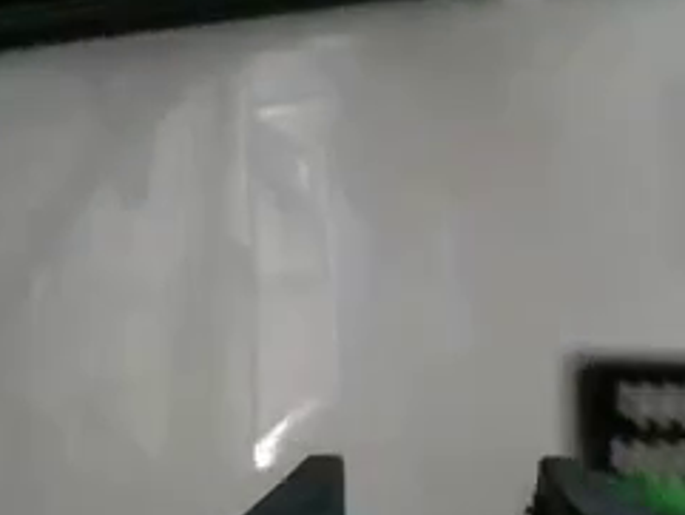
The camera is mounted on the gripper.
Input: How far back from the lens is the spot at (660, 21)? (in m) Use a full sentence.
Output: The depth of the spot at (660, 21) is 0.526 m.
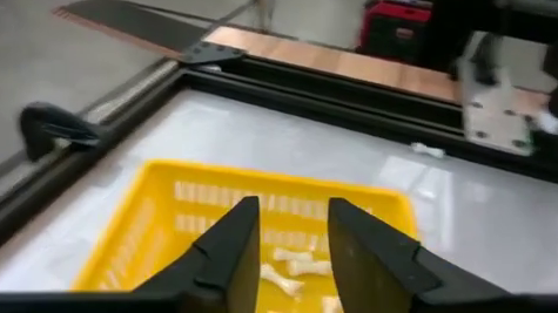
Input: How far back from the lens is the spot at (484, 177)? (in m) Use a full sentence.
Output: The depth of the spot at (484, 177) is 0.327 m.
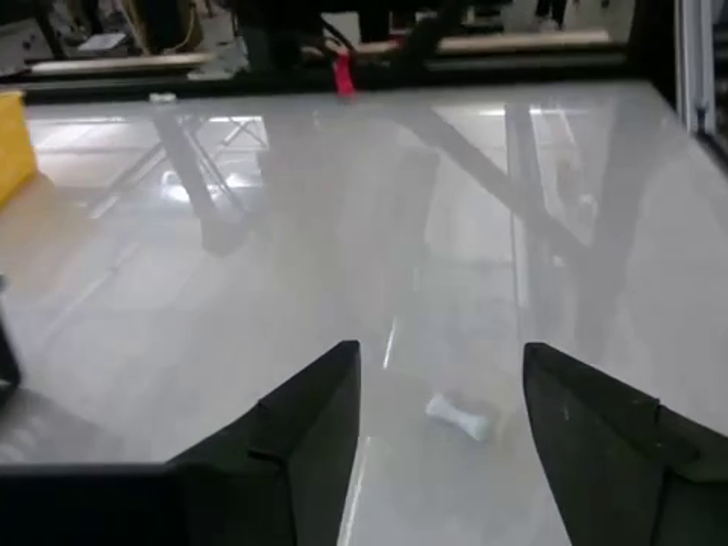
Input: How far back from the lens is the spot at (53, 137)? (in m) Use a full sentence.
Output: The depth of the spot at (53, 137) is 0.475 m.
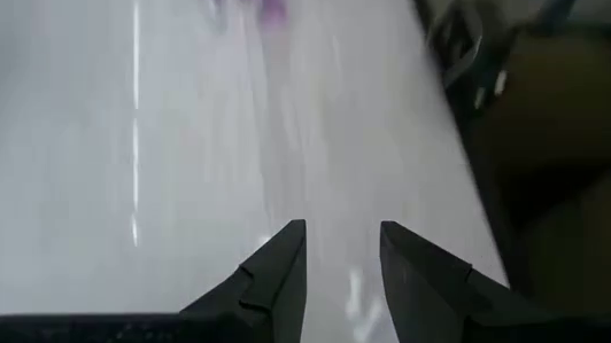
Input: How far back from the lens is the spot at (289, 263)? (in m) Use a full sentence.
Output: The depth of the spot at (289, 263) is 0.076 m.
